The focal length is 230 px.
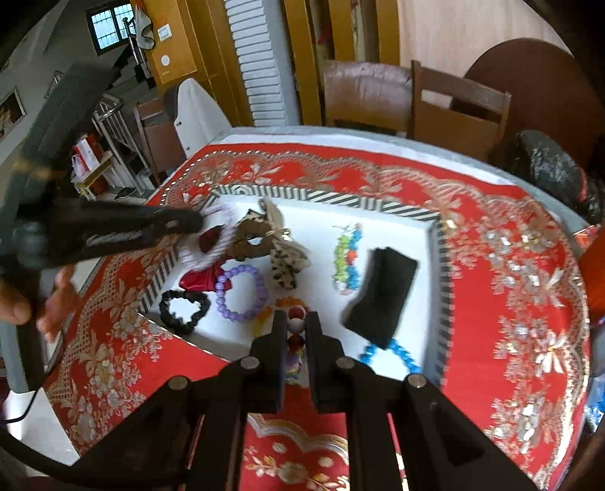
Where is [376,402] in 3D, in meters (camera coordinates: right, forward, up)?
(0.024, 0.053, -0.040)

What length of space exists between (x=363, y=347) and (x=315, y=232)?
0.516 ft

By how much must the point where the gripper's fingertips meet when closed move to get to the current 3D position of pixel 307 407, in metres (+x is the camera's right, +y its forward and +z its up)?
(0.014, 0.055, -0.103)

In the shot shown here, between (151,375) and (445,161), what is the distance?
61.8 cm

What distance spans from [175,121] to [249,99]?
38.3 cm

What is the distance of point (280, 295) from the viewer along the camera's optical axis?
0.25m

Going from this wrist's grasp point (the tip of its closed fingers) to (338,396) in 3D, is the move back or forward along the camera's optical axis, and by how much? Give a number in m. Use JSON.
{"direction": "back", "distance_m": 0.066}

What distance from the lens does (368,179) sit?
35.7 centimetres

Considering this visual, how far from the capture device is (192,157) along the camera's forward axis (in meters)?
0.50

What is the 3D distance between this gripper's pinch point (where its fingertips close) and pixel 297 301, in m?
0.12

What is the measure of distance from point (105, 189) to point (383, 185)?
3.37 metres

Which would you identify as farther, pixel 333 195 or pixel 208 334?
pixel 333 195

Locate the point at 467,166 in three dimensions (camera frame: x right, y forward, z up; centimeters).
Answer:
(37.1, 35.6, 19.4)

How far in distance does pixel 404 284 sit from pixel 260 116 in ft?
3.67

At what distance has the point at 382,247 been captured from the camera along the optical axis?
272mm

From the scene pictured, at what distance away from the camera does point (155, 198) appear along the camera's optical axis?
16.67 inches

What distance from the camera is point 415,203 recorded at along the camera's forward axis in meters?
0.31

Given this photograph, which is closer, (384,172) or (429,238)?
(429,238)

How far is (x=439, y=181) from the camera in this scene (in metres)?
0.34

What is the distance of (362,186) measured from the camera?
346mm

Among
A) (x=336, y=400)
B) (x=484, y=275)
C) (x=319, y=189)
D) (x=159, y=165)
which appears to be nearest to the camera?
(x=336, y=400)

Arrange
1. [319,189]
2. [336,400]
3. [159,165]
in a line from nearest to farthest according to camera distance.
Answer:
[336,400]
[319,189]
[159,165]

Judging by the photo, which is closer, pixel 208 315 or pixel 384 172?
pixel 208 315

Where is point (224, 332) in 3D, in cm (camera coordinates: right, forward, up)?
(-7.4, 23.7, -8.1)

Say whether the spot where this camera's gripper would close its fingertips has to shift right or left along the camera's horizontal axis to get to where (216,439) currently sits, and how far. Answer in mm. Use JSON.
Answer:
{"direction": "left", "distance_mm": 19}

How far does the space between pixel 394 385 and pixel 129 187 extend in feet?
9.34

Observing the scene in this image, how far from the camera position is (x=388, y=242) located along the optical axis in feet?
0.90
